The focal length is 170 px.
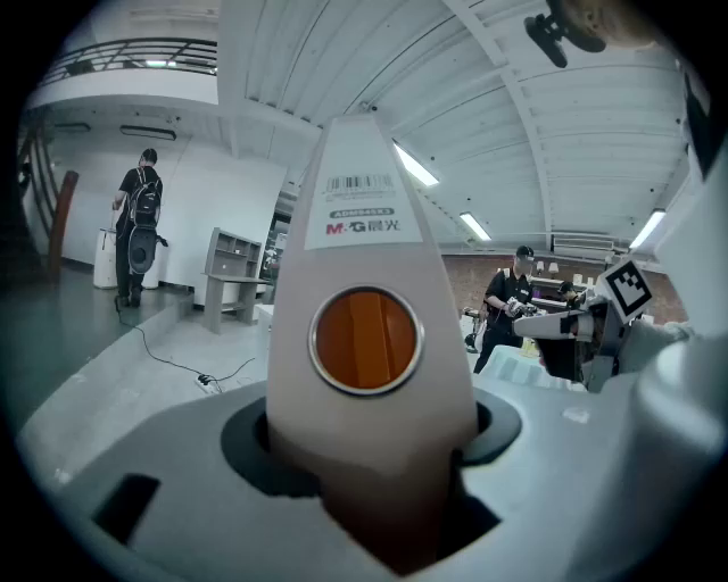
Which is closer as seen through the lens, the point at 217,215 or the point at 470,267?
the point at 217,215

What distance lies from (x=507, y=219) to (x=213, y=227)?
17.874 ft

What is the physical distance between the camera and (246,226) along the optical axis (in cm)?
248.2

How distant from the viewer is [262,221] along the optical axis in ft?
8.654

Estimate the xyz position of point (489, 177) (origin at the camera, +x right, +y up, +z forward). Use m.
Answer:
(1.782, 1.627, 1.955)

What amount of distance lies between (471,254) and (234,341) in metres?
5.766

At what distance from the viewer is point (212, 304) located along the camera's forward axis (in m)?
1.716

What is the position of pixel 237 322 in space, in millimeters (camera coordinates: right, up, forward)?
(-2077, -542, 2305)

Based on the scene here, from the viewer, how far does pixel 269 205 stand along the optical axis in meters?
2.667

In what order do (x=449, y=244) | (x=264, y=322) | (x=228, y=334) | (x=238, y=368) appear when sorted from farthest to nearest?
(x=449, y=244)
(x=228, y=334)
(x=238, y=368)
(x=264, y=322)

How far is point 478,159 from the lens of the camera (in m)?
1.708

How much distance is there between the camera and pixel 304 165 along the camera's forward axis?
103.92 inches

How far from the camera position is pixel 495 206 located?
2580 millimetres

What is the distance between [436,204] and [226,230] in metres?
3.919

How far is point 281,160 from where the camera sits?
250.4cm

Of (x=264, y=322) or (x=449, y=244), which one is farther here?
(x=449, y=244)

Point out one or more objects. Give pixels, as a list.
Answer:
- flat beige cardboard box file [365, 229]

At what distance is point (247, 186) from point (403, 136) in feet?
8.574
